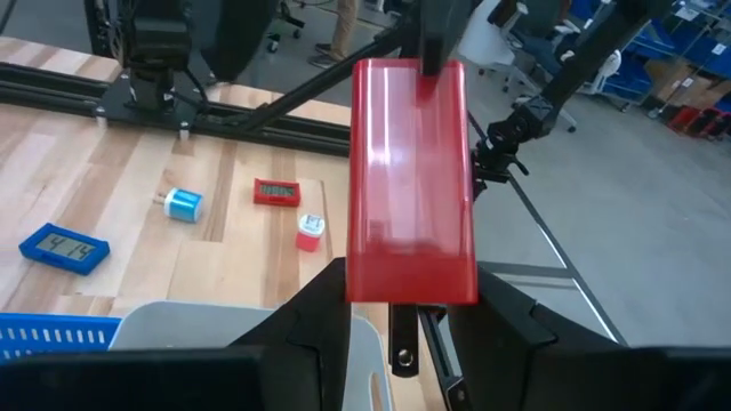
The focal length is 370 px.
1. Tell me whether the red block is above or below the gripper axis in the wrist view, and how far. Measure in meters. Roughly is fine. Use a full sentence.
The TCP, moving up or down in the tool frame to center on the red block, needs to go 0.03 meters up.
